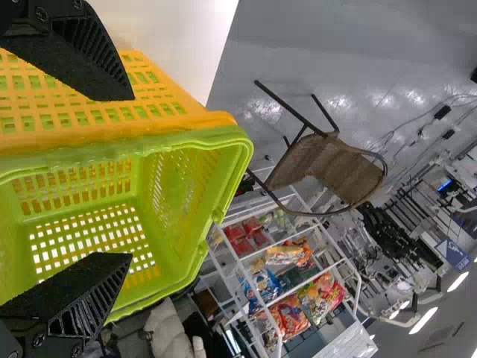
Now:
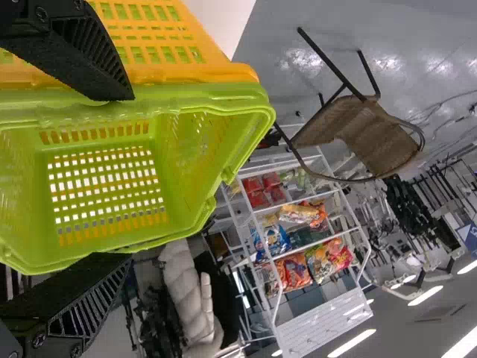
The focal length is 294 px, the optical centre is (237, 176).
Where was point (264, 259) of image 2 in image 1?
[258, 308]
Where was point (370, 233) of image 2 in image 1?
[357, 264]
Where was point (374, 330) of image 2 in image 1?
out of view
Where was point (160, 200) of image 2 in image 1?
[149, 255]
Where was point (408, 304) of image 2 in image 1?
[409, 332]
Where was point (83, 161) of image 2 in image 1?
[66, 227]
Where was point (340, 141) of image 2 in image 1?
[311, 177]
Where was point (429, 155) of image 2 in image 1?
[394, 179]
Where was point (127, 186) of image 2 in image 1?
[114, 245]
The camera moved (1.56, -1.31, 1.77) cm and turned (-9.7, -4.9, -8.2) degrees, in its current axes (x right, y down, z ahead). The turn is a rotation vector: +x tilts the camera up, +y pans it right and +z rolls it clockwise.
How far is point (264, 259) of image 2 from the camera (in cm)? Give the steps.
In image 1: (258, 308)
Lens distortion: small
Corrected for the turn = (258, 308) rotated by (9.7, 4.9, 8.2) degrees = (267, 256)
Parallax in x = 267 - 264 = 3 px, too small to triangulate
Depth: about 174.8 cm
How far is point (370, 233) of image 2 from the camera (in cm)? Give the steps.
In image 1: (357, 264)
Lens distortion: small
Corrected for the turn = (357, 264) rotated by (9.7, 4.9, 8.2) degrees = (371, 232)
Parallax in x = 371 - 370 = 1 px, too small to triangulate
Depth: about 340.7 cm
